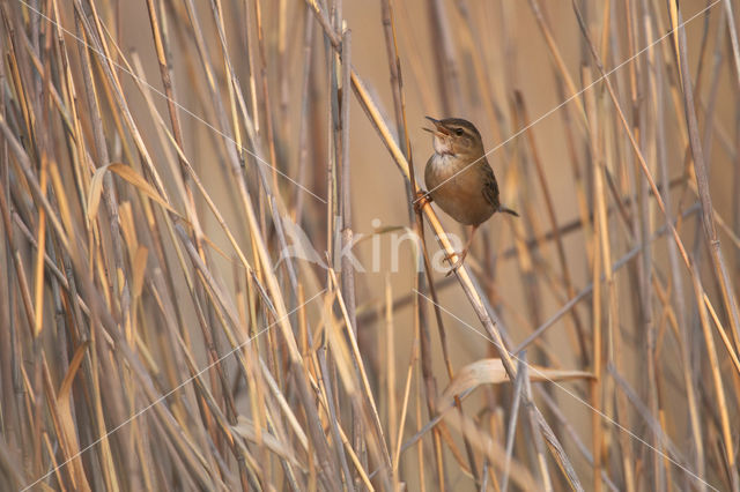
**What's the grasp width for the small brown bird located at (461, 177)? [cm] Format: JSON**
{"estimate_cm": 4.6}

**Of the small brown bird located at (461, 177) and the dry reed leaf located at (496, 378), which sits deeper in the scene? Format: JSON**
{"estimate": "small brown bird"}

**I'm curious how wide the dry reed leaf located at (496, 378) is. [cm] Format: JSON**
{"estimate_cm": 1.4}

